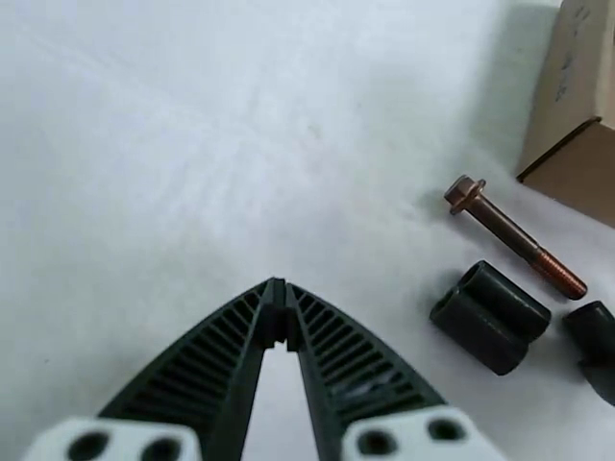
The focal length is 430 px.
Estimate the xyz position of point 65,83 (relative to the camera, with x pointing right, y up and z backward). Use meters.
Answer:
(-0.110, 0.067, -0.197)

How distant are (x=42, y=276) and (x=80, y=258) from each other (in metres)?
0.014

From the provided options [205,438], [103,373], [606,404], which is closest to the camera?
[205,438]

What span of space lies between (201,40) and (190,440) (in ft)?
0.649

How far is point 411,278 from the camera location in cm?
18.4

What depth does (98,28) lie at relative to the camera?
21.2 cm

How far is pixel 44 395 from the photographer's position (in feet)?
0.475

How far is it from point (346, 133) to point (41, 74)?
0.466 ft

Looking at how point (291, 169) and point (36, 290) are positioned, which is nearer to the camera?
point (36, 290)

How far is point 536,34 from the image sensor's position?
0.260 metres

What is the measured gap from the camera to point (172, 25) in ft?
0.716

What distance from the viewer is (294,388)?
0.159 m

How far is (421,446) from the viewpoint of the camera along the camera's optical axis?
70mm

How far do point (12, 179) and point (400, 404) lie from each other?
0.567 feet

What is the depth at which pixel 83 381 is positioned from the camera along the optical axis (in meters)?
0.149

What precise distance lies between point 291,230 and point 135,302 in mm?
67

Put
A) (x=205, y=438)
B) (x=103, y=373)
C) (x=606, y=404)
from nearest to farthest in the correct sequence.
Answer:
(x=205, y=438) → (x=103, y=373) → (x=606, y=404)

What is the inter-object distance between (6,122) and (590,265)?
10.52 inches

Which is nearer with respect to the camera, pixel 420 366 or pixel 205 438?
pixel 205 438

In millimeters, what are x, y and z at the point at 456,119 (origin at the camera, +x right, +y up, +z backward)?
(76, 57, -223)

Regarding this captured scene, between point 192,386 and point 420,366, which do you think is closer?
point 192,386

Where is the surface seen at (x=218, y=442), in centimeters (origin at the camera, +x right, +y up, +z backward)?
(-1.6, -3.8, -7.8)

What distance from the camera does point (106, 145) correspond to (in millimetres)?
188
